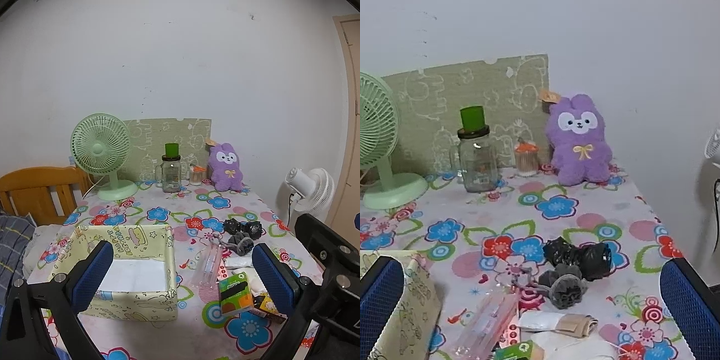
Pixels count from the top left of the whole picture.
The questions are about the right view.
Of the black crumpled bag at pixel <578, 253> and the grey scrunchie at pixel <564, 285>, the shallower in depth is the grey scrunchie.
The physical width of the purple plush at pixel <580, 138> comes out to 131mm.
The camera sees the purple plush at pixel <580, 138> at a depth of 679mm.
